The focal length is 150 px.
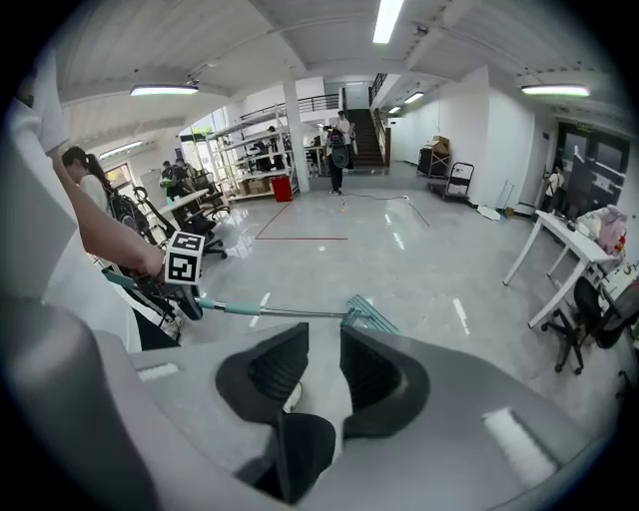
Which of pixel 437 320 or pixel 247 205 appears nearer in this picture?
pixel 437 320

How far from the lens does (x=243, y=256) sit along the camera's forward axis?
5.057ft

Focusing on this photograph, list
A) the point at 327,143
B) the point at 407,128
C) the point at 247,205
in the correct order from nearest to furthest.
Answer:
1. the point at 327,143
2. the point at 247,205
3. the point at 407,128

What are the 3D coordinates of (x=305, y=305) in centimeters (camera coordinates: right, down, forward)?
(-12.7, 36.8, 103.1)

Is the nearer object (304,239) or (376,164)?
(304,239)

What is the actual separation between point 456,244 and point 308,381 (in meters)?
1.923

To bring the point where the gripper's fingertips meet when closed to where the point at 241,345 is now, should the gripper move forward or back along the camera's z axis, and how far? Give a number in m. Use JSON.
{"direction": "back", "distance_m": 0.036}

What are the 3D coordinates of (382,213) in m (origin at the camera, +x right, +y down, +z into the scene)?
(0.866, -0.594, 2.054)

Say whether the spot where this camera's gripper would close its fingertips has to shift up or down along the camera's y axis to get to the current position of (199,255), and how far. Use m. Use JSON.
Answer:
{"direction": "up", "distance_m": 0.051}

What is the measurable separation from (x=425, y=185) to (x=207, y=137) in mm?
5074

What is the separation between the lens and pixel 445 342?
0.687 meters

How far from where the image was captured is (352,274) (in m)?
1.215

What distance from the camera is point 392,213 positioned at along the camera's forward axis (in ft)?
6.682

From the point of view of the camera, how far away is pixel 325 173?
3222 mm

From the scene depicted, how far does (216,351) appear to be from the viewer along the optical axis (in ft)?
0.199

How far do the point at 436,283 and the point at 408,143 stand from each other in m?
5.743

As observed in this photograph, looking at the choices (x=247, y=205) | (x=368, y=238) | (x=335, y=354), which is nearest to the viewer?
(x=335, y=354)

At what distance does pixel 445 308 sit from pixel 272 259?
1.538 metres

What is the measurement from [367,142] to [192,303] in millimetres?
6148

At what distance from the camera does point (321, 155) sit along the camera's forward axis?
3119 millimetres

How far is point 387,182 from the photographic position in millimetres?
2958

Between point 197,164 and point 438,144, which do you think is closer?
point 438,144

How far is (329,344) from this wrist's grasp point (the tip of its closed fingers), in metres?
0.848

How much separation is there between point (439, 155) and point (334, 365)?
13.184 ft

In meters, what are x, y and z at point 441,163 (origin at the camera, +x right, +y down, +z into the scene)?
(2.537, -1.945, 2.430)

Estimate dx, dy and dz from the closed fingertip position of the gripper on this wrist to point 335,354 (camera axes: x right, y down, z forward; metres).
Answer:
(0.080, 0.516, 0.649)

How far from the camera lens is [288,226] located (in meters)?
1.983
